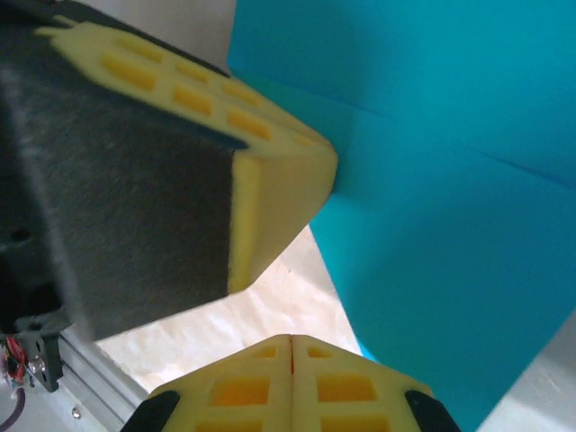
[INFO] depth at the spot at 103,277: 6.6 cm.
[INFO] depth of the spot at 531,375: 8.4 cm.
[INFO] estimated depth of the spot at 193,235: 6.7 cm.
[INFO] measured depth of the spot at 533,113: 6.8 cm.
